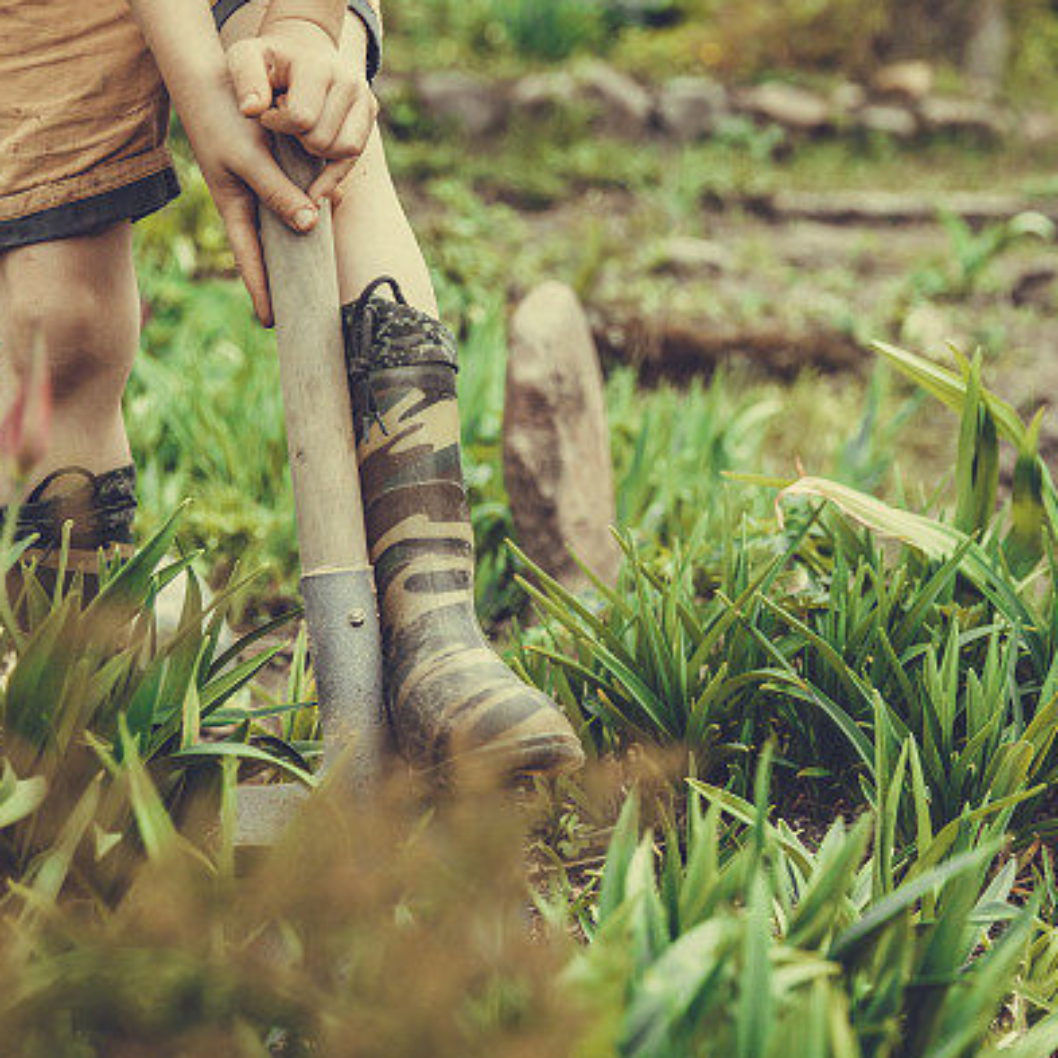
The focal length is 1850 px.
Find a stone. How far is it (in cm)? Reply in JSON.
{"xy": [558, 440], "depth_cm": 120.5}
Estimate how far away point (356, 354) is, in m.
0.90
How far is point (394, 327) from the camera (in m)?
0.90
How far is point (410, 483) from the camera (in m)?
0.89
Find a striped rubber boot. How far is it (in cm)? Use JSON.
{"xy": [432, 558], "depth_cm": 88.7}
